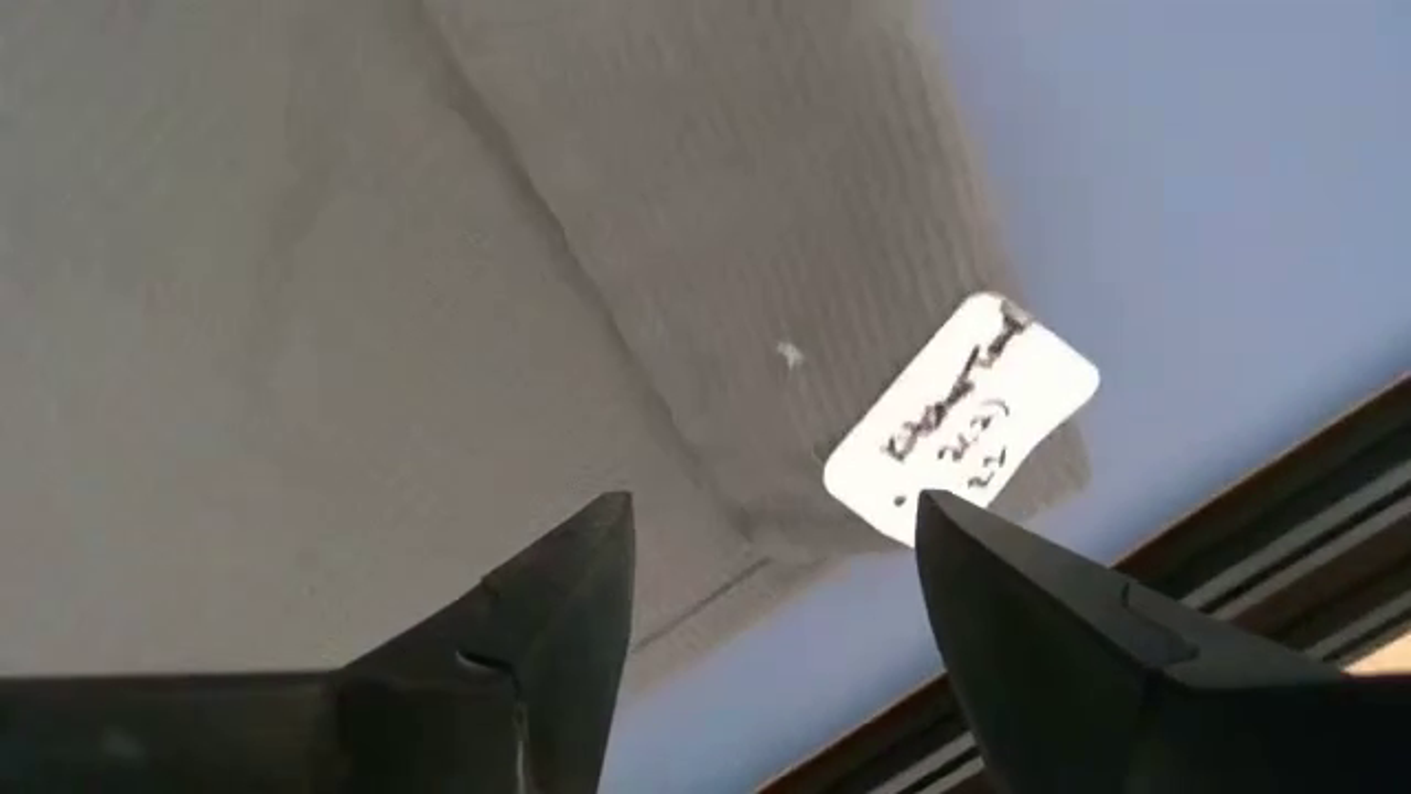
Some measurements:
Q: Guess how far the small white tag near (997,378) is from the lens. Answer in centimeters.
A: I'd say 16.7cm.
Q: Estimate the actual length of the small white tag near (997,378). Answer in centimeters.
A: 6.2cm.
